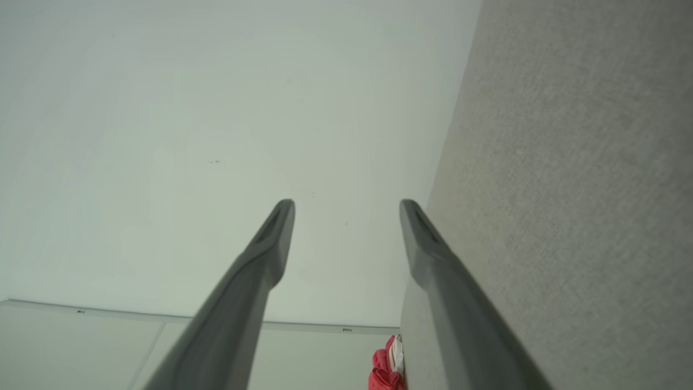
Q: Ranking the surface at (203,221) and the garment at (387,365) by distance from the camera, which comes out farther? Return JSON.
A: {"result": "surface at (203,221)"}
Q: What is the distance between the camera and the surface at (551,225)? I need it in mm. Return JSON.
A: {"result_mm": 178}
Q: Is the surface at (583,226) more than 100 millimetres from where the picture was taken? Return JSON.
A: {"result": true}
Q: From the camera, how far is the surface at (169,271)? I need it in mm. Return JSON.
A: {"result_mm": 974}
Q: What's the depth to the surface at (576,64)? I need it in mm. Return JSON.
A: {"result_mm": 161}
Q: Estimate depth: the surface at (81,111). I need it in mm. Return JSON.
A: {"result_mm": 611}
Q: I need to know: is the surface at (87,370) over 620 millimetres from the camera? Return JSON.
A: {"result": true}
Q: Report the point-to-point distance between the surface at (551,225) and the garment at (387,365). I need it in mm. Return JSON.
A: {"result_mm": 625}
